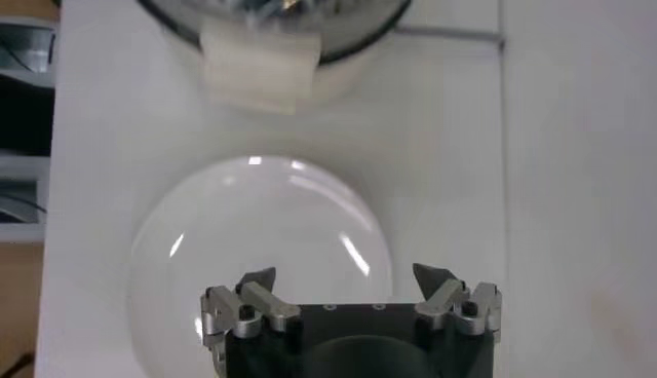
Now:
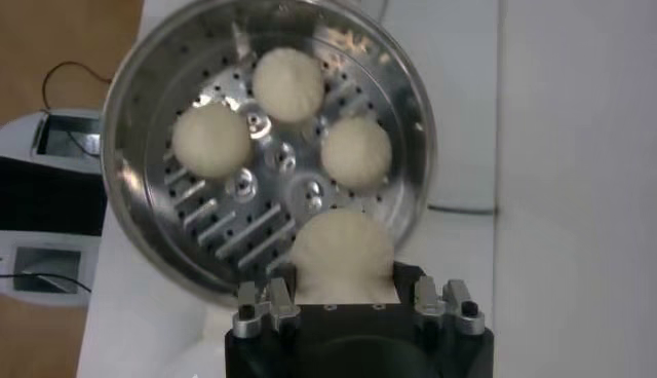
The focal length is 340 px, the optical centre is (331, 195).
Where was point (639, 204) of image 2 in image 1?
[642, 39]
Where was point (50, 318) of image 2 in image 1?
[10, 265]
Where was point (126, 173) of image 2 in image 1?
out of view
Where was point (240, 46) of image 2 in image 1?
out of view
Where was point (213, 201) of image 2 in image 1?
out of view
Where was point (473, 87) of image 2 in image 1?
out of view
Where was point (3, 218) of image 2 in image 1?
out of view
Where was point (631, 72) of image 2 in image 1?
out of view
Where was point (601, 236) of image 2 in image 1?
[606, 71]
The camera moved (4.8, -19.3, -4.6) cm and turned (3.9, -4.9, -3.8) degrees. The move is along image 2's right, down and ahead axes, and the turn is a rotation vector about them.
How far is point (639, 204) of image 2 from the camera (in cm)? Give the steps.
Same point in image 1: (642, 39)
Lens distortion: small
With the camera's turn undone = (642, 39) rotated by (-3.9, 4.9, 3.8) degrees = (700, 77)
Parallax in y = 77 - 204 = -127 px
Pixels from centre = 77 - 195 = -118 px
Depth = (focal length * move down - pixels from centre * move ahead) / parallax = (340 * (-19.3) - (-118) * (-4.6)) / (-127) = (-6562 - 542.8) / (-127) = -7104.8 / (-127) = 55.9 cm
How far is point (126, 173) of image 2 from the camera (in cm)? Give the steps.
Same point in image 1: out of view, so can't triangulate
Estimated depth: about 31.1 cm
